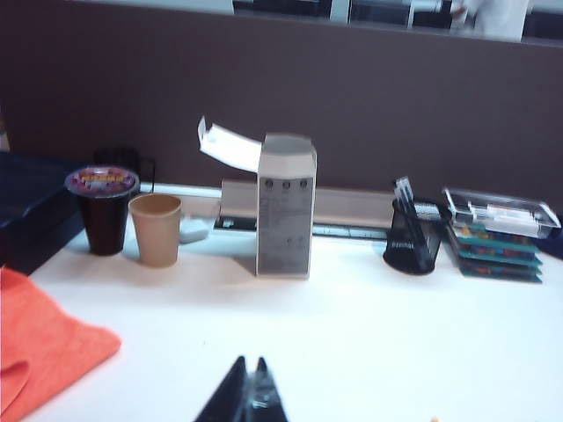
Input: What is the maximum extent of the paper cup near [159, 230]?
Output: Around 110 mm.
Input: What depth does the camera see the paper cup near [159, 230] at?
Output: Around 563 mm.
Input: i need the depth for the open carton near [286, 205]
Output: Around 539 mm.
